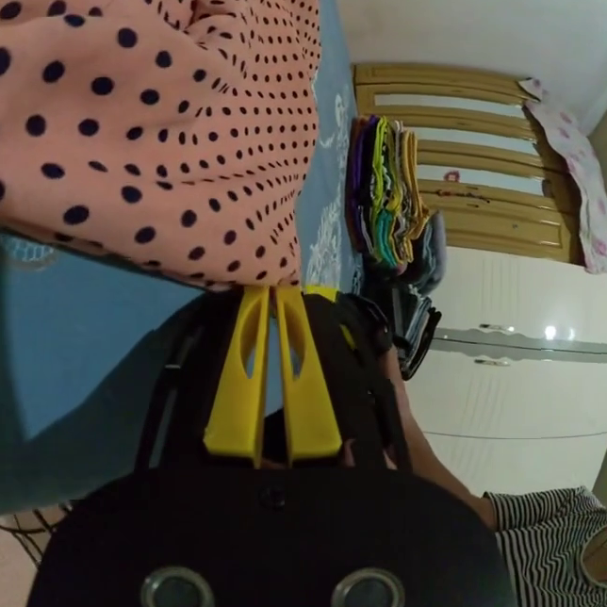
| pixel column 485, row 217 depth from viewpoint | 1.6 meters. |
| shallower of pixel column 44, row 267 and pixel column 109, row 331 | Pixel column 44, row 267. |
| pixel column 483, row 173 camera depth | 1.6 meters. |
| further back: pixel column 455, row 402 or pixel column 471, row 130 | Pixel column 471, row 130. |
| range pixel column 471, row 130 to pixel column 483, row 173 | 0.4 meters. |
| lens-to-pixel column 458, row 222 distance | 1.6 meters. |
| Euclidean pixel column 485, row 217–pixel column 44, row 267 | 2.2 meters. |
